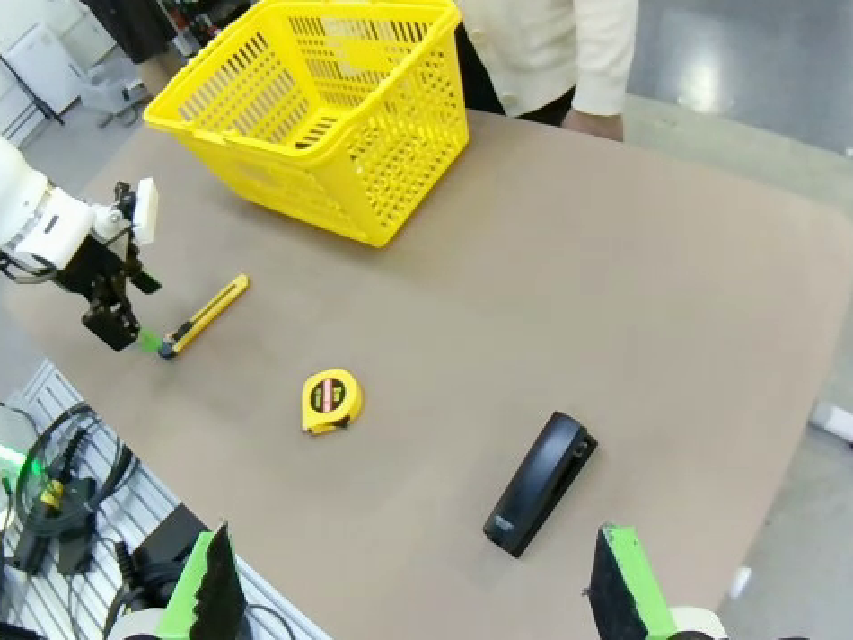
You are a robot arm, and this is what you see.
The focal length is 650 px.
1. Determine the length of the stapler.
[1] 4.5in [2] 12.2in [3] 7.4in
1
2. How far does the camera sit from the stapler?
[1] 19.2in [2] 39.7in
1
